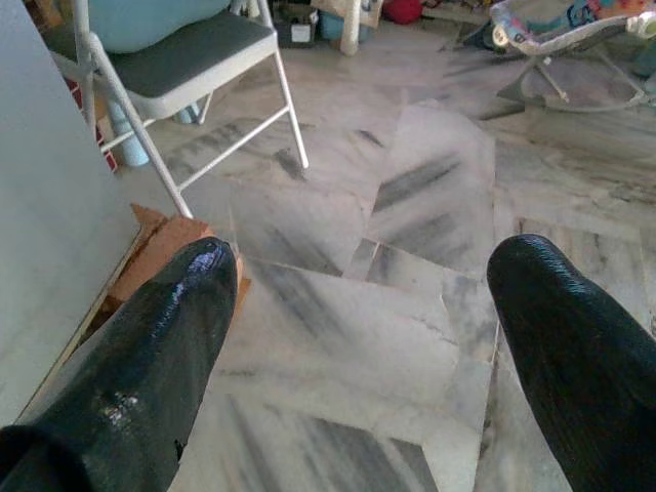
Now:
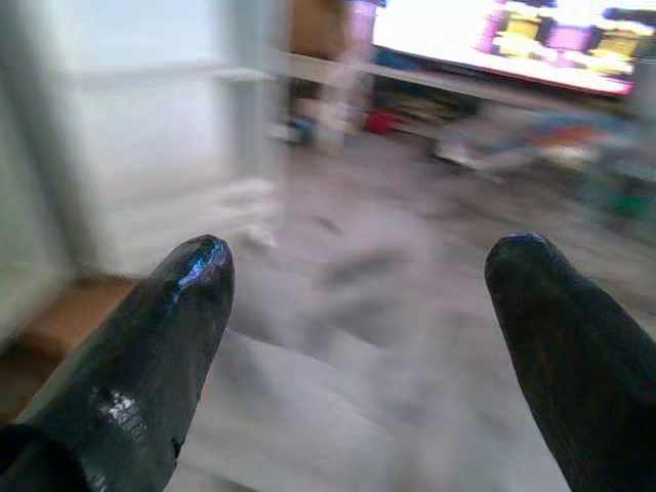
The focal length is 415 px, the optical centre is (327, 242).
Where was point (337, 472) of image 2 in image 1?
[423, 399]
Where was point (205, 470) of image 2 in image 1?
[287, 409]
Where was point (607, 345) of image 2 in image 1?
on the gripper
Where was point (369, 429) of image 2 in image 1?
[450, 354]
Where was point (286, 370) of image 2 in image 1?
[352, 300]
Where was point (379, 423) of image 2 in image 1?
[460, 347]
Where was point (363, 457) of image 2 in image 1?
[448, 383]
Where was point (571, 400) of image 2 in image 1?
on the gripper
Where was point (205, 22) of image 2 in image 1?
out of view
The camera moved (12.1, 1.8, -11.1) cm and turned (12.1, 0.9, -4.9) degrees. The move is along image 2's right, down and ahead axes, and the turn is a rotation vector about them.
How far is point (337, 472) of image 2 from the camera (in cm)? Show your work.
Same point in image 1: (423, 399)
Lens distortion: small
Corrected for the turn = (423, 399) rotated by (-12.1, -0.9, 4.9) degrees = (407, 517)
Shift in x = 407 - 337 = 70 px
Pixels from centre = 407 - 327 = 80 px
Depth = (focal length * move right - pixels from centre * move ahead) / shift = (415 * 12.1 - 80 * (-11.1)) / 70 = (5021.5 - (-888)) / 70 = 5909.5 / 70 = 84.4 cm
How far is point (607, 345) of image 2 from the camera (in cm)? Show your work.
Same point in image 1: it moves with the camera, so can't triangulate
Depth by eye: about 6.4 cm
